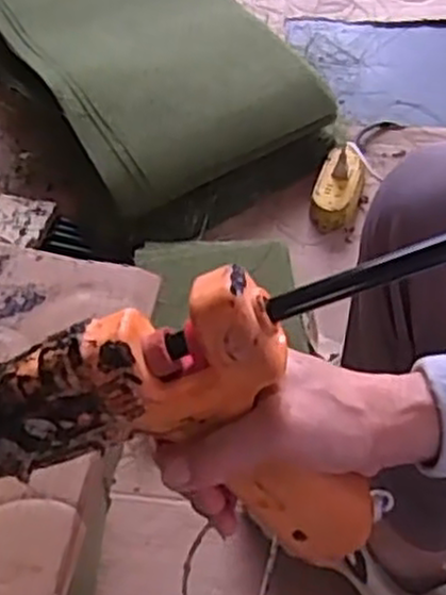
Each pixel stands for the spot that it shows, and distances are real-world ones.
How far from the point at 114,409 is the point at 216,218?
2.246ft

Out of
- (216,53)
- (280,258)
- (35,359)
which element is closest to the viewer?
(35,359)

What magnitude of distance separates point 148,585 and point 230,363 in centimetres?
53.2

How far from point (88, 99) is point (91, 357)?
71.6 cm

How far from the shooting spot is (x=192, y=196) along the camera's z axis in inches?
39.30

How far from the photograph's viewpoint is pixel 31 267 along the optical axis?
0.576m

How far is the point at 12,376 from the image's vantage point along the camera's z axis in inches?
14.09

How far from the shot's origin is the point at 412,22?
4.002ft

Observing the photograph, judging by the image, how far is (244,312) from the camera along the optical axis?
322 millimetres

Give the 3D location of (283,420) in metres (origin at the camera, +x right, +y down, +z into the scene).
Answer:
(0.026, 0.051, 0.343)

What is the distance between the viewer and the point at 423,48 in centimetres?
119.3

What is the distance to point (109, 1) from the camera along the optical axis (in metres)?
1.149

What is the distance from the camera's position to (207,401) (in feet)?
1.136

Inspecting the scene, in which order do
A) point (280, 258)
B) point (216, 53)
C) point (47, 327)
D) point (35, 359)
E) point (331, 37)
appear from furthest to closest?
point (331, 37)
point (216, 53)
point (280, 258)
point (47, 327)
point (35, 359)

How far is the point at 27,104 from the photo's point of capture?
1.053m

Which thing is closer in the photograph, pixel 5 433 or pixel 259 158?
pixel 5 433

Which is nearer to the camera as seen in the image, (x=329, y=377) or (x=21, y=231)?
(x=329, y=377)

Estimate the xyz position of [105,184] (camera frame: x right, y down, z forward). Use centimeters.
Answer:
(-14.4, -14.1, 95.9)

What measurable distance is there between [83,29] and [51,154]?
0.634 ft

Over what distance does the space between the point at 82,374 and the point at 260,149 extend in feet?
2.367

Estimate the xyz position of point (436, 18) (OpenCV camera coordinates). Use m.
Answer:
(0.358, -0.465, 1.229)

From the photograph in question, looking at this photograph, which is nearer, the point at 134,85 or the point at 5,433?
the point at 5,433

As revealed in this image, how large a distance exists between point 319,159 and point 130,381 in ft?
2.484
